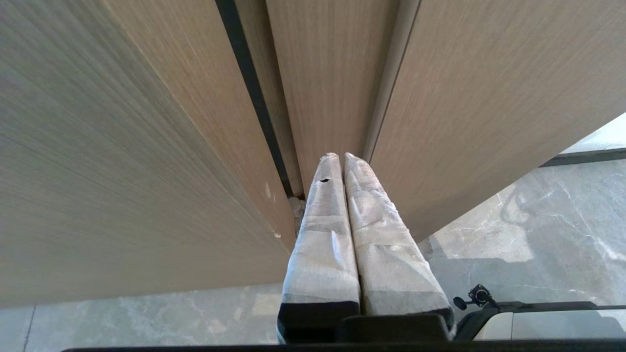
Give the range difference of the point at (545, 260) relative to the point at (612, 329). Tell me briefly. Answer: 24.4 cm, approximately.
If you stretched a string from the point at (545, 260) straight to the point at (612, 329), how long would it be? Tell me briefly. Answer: About 26.2 cm, straight-line.
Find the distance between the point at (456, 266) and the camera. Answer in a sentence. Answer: It's about 67.7 cm away.
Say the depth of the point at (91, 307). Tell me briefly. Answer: Approximately 71.1 cm.
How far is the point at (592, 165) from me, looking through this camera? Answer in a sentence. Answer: It's 74.4 cm away.
